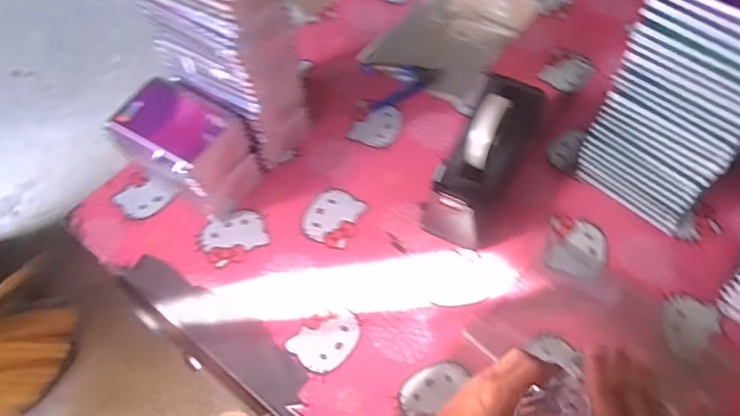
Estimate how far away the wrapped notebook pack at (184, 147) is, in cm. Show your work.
Endpoints: (126, 100), (254, 189)
Actual span ≈ 18.9 cm
Span in pixels = √((254 − 126)² + (189 − 100)²) = 156 px
Focal length ≈ 550 px
Depth = focal length × actual span ÷ span in pixels = 550 × 18.9 ÷ 156 = 66.6 cm
